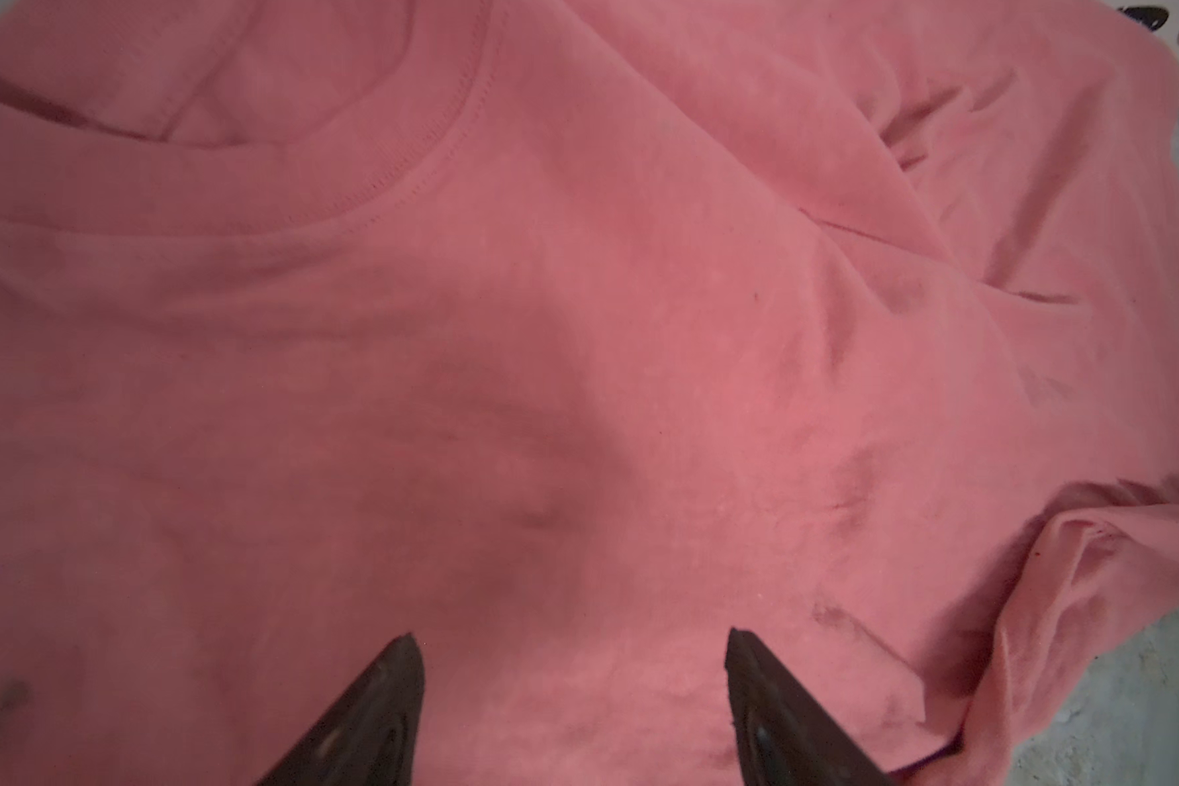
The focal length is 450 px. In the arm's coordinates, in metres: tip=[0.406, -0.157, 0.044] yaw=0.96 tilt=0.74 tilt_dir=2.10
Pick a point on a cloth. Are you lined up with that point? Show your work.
Cloth: pixel (569, 332)
Spot straight below the gripper: (529, 626)
Error right in the image ≈ 0.011 m
Error up in the image ≈ 0.081 m
Image right, in the arm's axes = (cos(yaw), sin(yaw)) = (cos(0.96), sin(0.96)) = (0.574, 0.819)
Image up, in the arm's axes = (-sin(yaw), cos(yaw)) = (-0.819, 0.574)
Move = error right * image right + error up * image up = 0.011 * (0.574, 0.819) + 0.081 * (-0.819, 0.574) = (-0.060, 0.056) m
Goal = tip + move = (0.406, -0.157) + (-0.060, 0.056) = (0.346, -0.101) m
Length of the move = sqrt((-0.060)^2 + 0.056^2) = 0.082 m
Lined up (within 0.02 m)? 0.082 >= 0.02, so no
